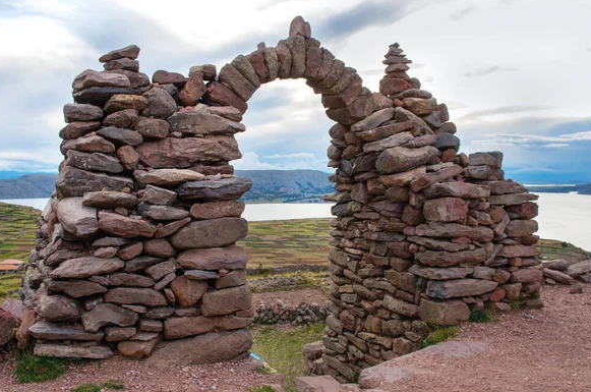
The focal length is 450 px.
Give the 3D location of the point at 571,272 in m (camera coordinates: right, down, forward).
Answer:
(8.11, 2.24, 13.29)

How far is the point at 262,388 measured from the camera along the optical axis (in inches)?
223

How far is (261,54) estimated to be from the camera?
8802 mm

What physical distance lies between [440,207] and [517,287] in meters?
2.60

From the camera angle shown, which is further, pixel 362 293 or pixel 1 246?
pixel 1 246

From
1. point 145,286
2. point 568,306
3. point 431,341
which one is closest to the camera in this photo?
point 145,286

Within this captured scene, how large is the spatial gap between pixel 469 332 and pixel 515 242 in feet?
8.68

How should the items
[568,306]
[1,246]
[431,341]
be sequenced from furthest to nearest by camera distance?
[1,246]
[568,306]
[431,341]

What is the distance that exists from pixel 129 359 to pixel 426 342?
5471 millimetres

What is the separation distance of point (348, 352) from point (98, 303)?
7.14 m

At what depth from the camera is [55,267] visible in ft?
20.5

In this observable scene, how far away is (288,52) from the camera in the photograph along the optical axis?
9.17m

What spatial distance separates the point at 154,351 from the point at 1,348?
6.40 ft

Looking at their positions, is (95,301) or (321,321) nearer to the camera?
(95,301)

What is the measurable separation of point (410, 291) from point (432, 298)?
702 mm

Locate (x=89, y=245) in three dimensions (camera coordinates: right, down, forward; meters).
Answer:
(-2.88, 0.70, 6.34)

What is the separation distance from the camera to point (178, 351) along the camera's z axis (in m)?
6.35

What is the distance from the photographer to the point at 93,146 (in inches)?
261

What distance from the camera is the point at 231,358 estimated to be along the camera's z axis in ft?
22.0

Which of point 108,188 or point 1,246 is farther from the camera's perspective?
point 1,246

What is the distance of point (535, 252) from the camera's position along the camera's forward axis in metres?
10.2

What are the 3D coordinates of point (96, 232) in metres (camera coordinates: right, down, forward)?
(-2.70, 0.50, 6.16)

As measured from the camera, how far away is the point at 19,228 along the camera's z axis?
102 feet
